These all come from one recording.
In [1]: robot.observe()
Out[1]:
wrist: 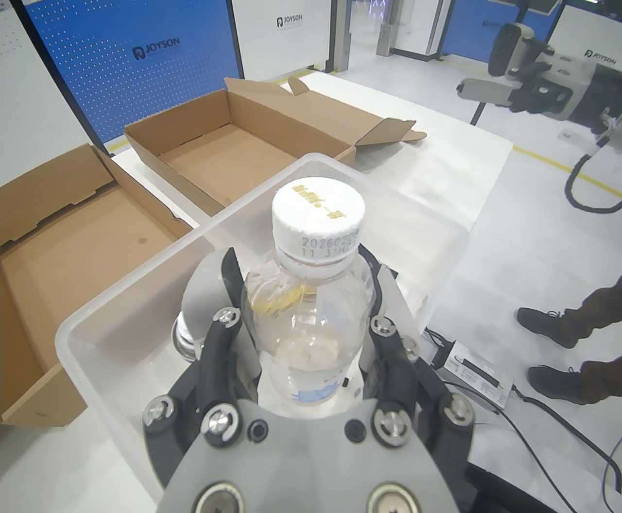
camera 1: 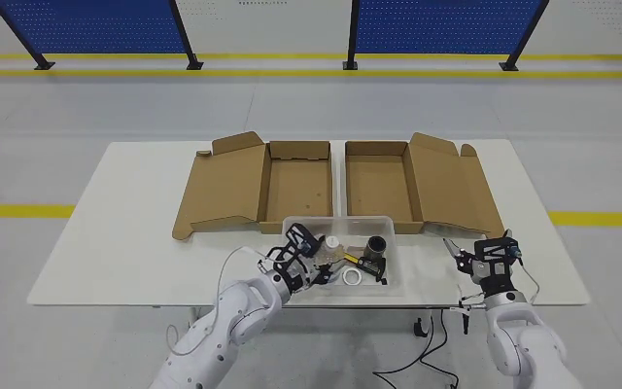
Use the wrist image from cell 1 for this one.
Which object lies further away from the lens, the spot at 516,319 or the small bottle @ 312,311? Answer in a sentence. My answer is the spot at 516,319.
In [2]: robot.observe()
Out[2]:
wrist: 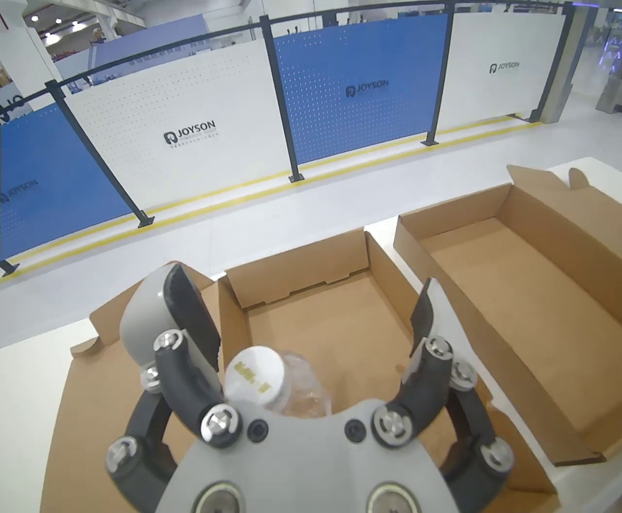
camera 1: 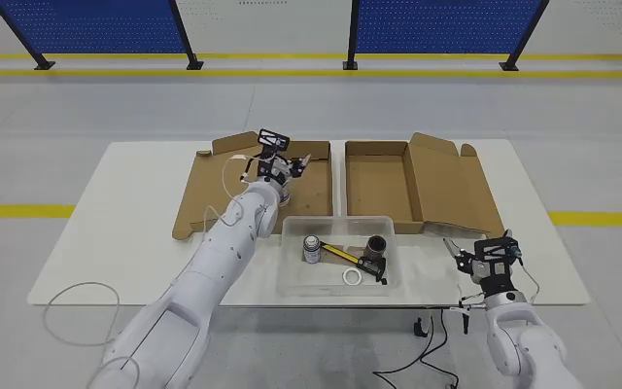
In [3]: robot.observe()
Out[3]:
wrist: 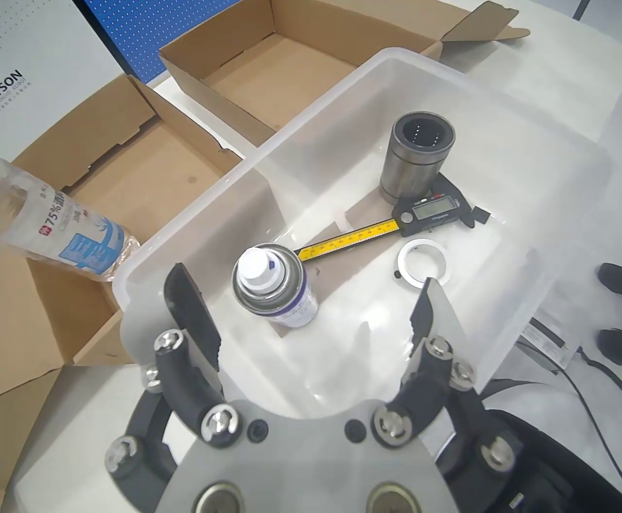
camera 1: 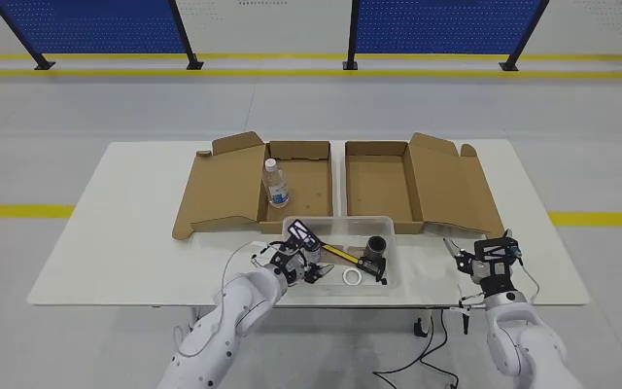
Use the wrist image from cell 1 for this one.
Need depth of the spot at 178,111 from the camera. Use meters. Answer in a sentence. The camera is 0.411 m from the spot at 178,111.
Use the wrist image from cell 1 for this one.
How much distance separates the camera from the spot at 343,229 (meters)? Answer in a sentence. I'd say 0.076 m.
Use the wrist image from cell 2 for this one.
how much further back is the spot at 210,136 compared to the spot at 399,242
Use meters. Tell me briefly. 1.517 m, approximately.
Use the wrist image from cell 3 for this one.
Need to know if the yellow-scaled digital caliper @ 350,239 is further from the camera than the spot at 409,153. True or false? true
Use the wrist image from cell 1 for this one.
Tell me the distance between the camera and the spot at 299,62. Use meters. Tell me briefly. Approximately 2.667 m.
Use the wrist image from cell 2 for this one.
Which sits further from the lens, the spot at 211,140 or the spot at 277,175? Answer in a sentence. The spot at 277,175 lies farther out.
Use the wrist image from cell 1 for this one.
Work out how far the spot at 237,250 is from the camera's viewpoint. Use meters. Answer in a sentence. It's 0.255 m away.
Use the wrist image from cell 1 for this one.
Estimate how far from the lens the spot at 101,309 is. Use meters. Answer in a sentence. The depth is 0.162 m.
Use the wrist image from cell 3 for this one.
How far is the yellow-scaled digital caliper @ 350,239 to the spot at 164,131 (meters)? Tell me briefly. Best guess: 0.332 m.
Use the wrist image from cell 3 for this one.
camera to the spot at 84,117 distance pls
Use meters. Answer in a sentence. The depth is 0.293 m.
